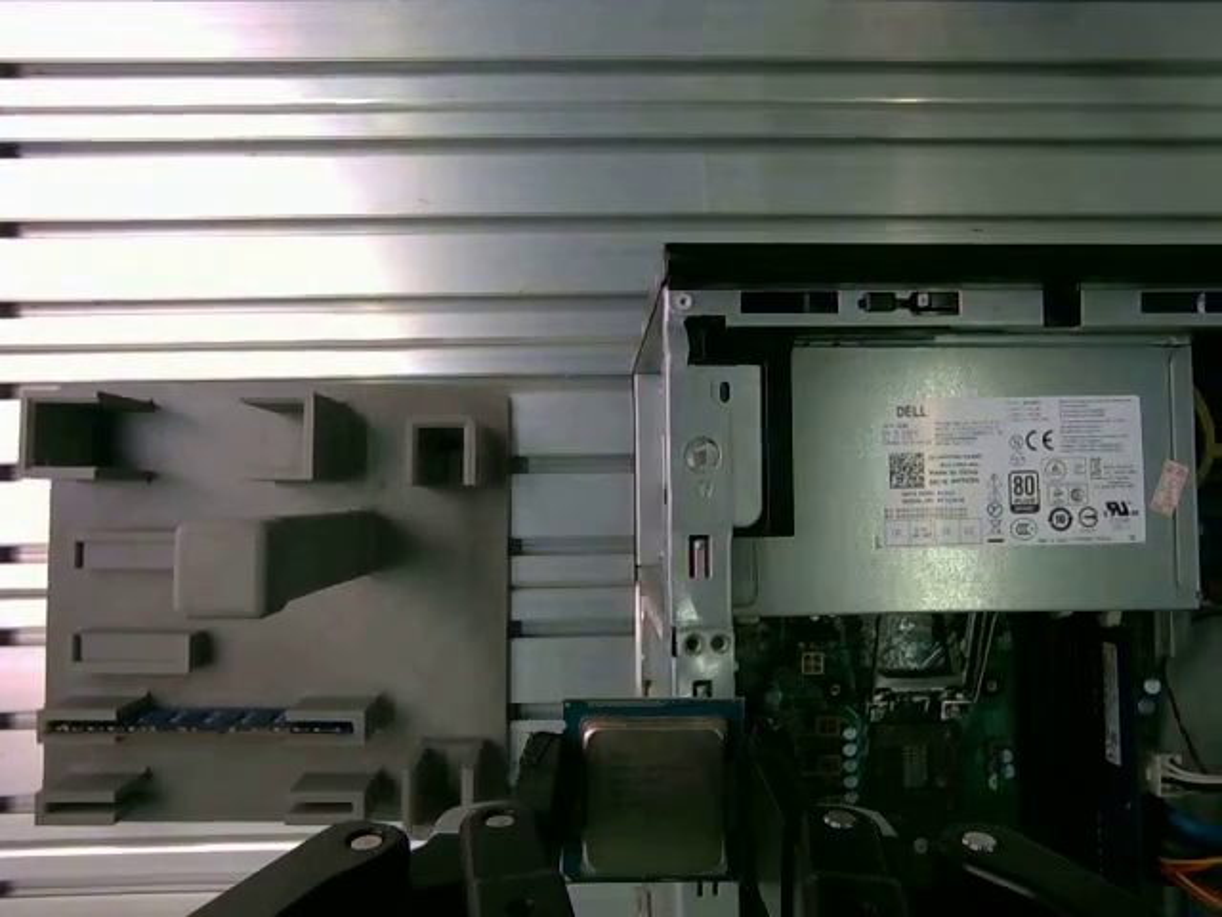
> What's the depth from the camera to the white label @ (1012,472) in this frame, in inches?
Approx. 8.5 in
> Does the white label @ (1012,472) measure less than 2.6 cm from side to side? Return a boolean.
False
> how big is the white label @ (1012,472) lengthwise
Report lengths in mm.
Approx. 75 mm
